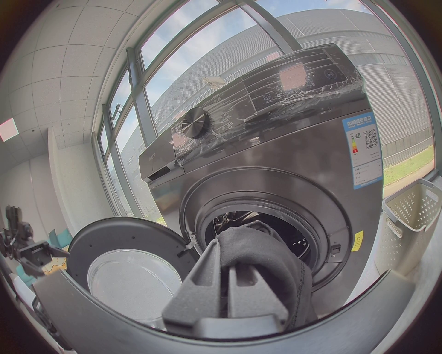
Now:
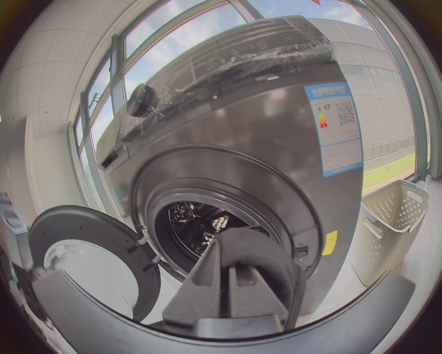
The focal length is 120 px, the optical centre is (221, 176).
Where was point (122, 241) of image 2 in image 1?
[173, 247]
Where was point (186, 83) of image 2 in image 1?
[246, 112]
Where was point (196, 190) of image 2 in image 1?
[252, 201]
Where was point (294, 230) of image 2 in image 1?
[330, 231]
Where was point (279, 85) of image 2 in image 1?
[323, 119]
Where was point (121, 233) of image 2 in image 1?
[171, 239]
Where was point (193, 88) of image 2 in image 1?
[254, 119]
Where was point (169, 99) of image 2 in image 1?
[231, 126]
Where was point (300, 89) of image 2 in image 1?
[338, 122]
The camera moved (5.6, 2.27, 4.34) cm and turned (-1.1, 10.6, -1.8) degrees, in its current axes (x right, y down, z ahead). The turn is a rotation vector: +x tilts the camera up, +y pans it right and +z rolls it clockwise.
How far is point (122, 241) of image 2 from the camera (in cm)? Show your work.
Same point in image 1: (173, 247)
Lens distortion: too large to triangulate
Depth by eye: about 23.5 cm
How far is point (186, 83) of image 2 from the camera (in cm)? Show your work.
Same point in image 1: (246, 112)
Lens distortion: too large to triangulate
Depth by eye: about 12.9 cm
